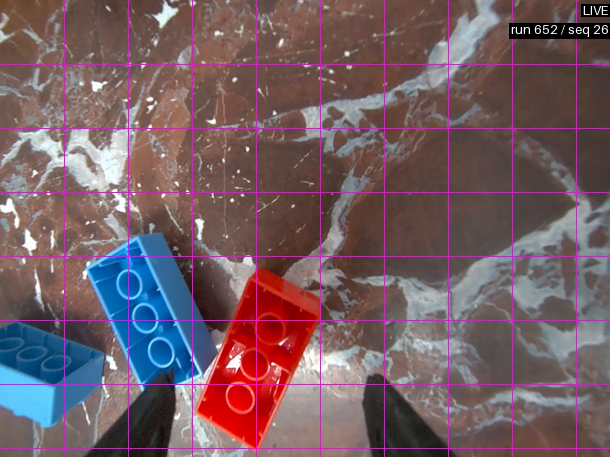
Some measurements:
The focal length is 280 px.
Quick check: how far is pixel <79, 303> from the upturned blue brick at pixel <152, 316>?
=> About 2.4 in.
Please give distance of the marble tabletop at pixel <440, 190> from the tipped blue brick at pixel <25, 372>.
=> I get 8.1 in.
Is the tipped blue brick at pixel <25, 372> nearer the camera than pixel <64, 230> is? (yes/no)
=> Yes
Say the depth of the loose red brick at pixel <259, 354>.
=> Maybe 4.7 in.
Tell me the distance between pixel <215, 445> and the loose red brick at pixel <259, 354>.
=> 2.7 in
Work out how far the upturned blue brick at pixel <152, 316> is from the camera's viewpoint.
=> Roughly 4.9 in.
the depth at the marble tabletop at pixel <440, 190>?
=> Approximately 5.1 in.
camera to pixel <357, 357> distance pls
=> Roughly 5.4 in from the viewpoint.
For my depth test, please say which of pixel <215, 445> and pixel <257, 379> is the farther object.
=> Farther: pixel <215, 445>
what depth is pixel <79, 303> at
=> About 5.7 in from the camera.
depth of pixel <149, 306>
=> I'd say 4.7 in.
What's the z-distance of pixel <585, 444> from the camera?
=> The camera is 5.2 in from pixel <585, 444>.
